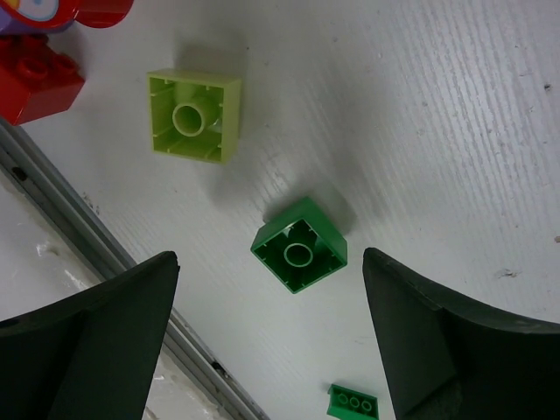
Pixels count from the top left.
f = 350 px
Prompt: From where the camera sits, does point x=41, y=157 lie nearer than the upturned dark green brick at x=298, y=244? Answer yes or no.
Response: no

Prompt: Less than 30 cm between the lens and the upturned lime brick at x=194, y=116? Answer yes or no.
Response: yes

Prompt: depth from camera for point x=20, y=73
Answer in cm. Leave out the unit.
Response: 13.0

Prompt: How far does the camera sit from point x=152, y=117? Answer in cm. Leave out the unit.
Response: 13.4

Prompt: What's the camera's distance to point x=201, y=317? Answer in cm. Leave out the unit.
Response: 21.6

